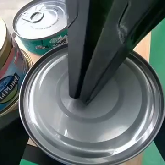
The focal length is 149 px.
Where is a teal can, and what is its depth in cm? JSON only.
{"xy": [41, 27], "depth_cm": 18.6}
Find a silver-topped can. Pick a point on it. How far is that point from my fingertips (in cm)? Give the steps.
Where the fingertips would meet: at (90, 110), depth ≈ 11.0 cm
Silver-topped can: at (88, 114), depth ≈ 7.8 cm
Ahead = object depth − fingertip depth = 7.8 − 11.0 = -3.2 cm
Right of the fingertips ≈ -0.4 cm
Down from the fingertips ≈ -0.3 cm
Straight-line distance = √(ahead² + right² + down²) = √((-3.2)² + (-0.4)² + (-0.3)²) = 3.2 cm
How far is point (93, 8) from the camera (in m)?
0.065
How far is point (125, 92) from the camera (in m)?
0.082
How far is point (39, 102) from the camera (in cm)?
8.3
